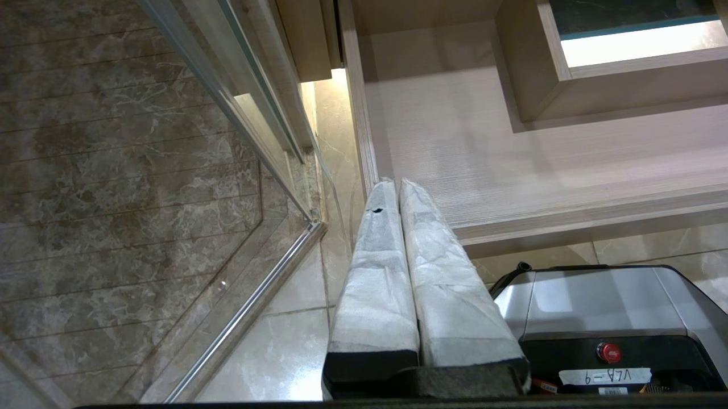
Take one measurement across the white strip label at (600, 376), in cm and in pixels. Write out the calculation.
Real span ~ 12.1 cm
Edge pixels: (560, 378), (651, 375)
Span in the image = sqrt((651 - 560)**2 + (378 - 375)**2) = 91 px
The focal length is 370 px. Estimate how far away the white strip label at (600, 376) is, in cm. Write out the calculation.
Distance from the camera = focal length * real span / span in the image = 370 * 12.1 / 91 = 49.2 cm
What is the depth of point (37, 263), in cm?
70.7
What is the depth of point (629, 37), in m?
0.628
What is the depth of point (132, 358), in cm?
66.5
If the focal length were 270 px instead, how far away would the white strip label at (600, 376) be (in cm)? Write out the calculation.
Distance from the camera = focal length * real span / span in the image = 270 * 12.1 / 91 = 35.9 cm
